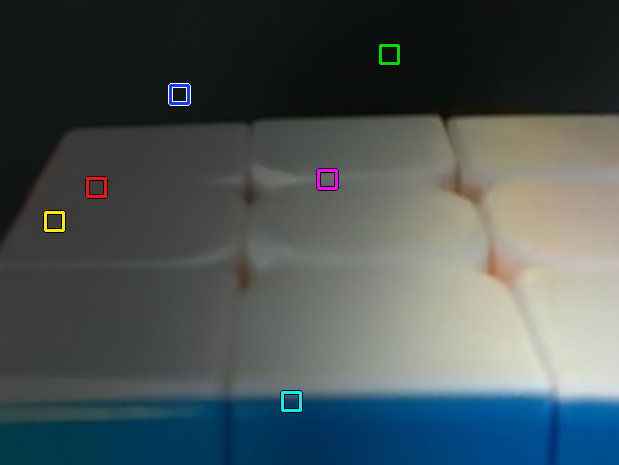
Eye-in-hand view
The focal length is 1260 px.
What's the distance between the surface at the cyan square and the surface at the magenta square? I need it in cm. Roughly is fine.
around 4 cm
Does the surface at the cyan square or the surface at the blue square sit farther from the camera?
the surface at the blue square
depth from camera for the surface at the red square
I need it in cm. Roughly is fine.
around 11 cm
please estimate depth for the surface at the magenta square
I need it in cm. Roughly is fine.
around 11 cm
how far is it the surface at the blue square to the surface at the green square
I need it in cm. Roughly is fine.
around 5 cm
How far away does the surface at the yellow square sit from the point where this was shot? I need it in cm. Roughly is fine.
around 10 cm
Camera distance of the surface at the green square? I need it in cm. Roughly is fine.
around 29 cm
